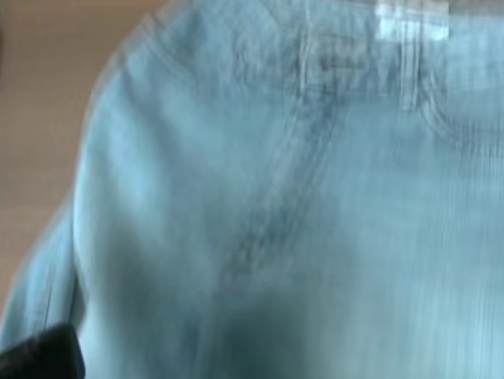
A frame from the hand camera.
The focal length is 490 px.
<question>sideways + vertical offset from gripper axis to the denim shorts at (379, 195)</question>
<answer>Right: 0.033 meters, down: 0.075 meters</answer>
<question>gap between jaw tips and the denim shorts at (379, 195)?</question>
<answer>0.225 meters</answer>
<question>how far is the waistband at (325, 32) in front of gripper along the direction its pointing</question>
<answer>0.309 meters</answer>
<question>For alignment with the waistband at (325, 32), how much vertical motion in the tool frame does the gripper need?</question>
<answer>Up: 0.014 meters</answer>
